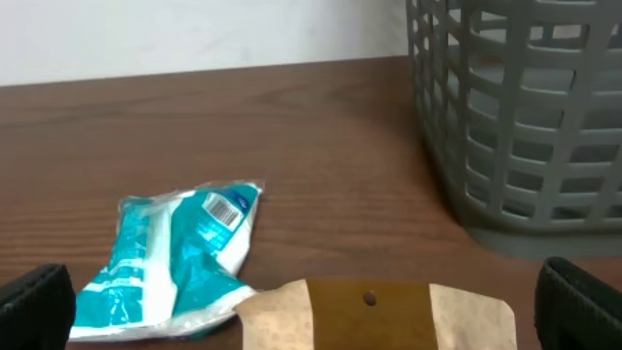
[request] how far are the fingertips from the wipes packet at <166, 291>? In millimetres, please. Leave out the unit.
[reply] 186
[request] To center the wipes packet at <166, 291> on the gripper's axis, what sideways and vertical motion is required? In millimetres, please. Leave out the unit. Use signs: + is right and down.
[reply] (-68, 124)
